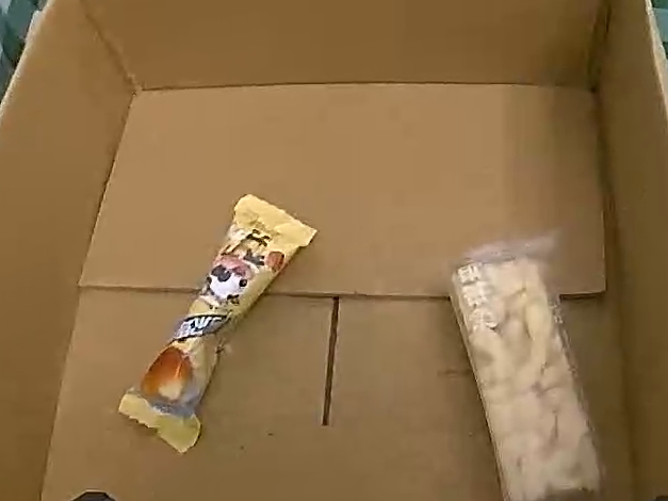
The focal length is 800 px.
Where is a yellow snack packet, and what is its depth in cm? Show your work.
Location: (263, 235)
Edges: (153, 428), (282, 210)
Size in the image = √((282 − 153)² + (428 − 210)²) = 253 px
True size ≈ 11.8 cm
Distance = focal length × true size / size in the image = 800 × 11.8 / 253 = 37.3 cm
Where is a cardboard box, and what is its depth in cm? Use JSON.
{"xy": [429, 95], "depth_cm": 41.9}
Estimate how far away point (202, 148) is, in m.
0.418
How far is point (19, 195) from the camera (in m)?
0.331
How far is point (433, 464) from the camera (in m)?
0.333
